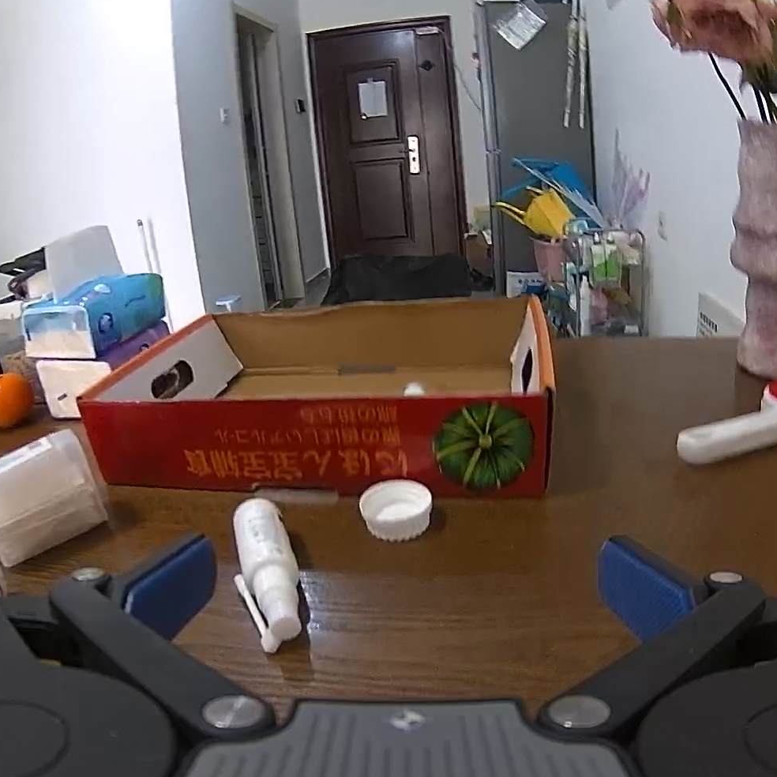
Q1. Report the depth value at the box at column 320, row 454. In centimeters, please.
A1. Maybe 36.7 cm.

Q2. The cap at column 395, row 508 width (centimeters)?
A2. The cap at column 395, row 508: about 4.3 cm.

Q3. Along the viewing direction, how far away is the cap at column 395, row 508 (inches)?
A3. About 13.2 in.

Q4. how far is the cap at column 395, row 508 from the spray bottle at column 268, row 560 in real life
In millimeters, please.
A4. The distance is about 85 mm.

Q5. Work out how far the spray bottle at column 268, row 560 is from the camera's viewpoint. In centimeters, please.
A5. About 28.0 cm from the camera.

